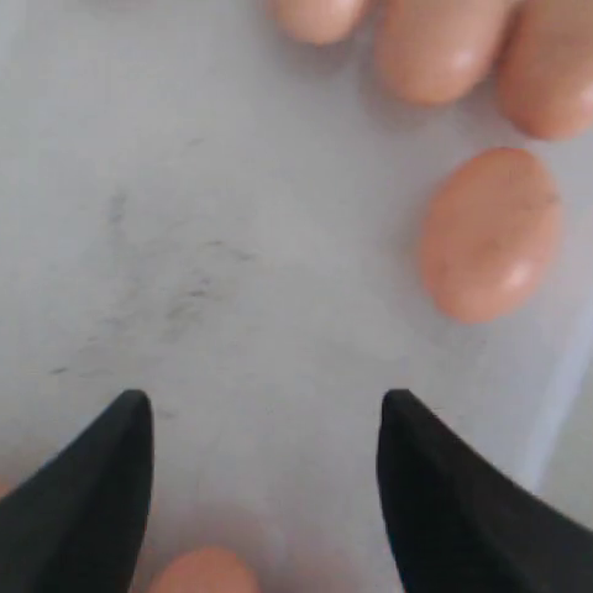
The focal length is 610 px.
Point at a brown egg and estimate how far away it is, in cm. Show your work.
Location: (491, 234)
Edges: (446, 312), (532, 155)
Size in pixels = sqrt((532 - 446)^2 + (312 - 155)^2) = 179 px
Physical size: about 5.6 cm
Distance = focal length * physical size / size in pixels = 610 * 5.6 / 179 = 19.1 cm
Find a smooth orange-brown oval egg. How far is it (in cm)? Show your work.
Location: (439, 46)
Edges: (377, 52), (497, 52)
Size in pixels = 497 - 377 = 120 px
Physical size: about 3.7 cm
Distance = focal length * physical size / size in pixels = 610 * 3.7 / 120 = 18.8 cm
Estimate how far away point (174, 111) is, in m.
0.236
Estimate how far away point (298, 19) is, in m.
0.199
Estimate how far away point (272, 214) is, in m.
0.231
